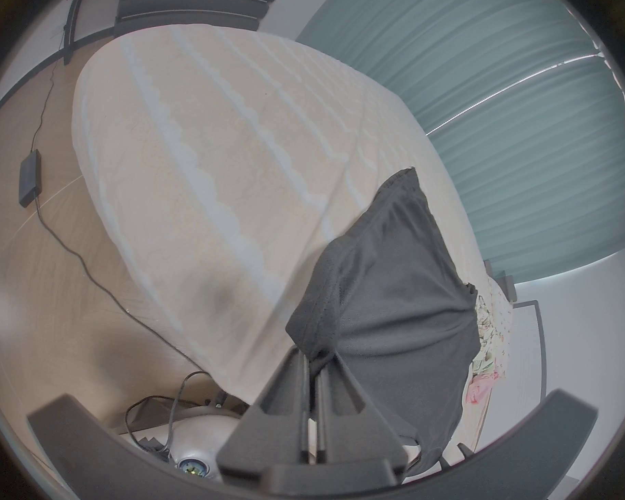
From the lens, pixel 381,286 is about 19.0 cm away.
Looking at pixel 221,365 and pixel 376,310, the one further back is pixel 376,310.
The segment joining pixel 238,274 and pixel 381,286 has a length of 15.1 cm.
Of pixel 346,161 and pixel 238,274, the one in front from the camera's view is pixel 238,274.
Pixel 384,279 has a depth from the camera of 19.5 cm.
The depth of pixel 207,288 is 10.0 cm.
From pixel 207,288 to pixel 346,161 it is 21.0 cm.
